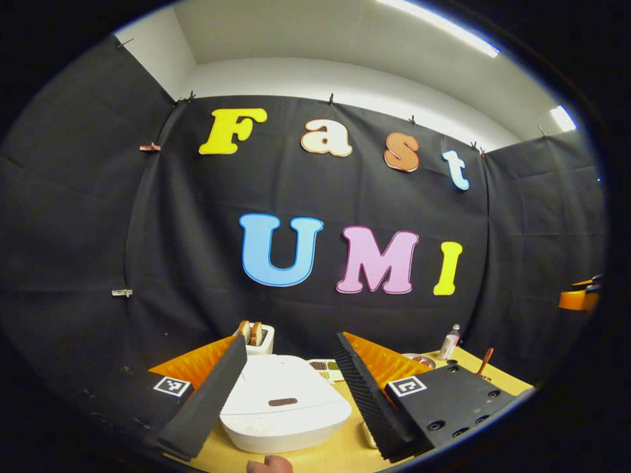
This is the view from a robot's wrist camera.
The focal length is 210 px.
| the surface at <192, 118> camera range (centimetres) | 76.3 |
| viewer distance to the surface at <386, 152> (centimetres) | 89.2 |
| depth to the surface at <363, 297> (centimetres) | 80.5 |
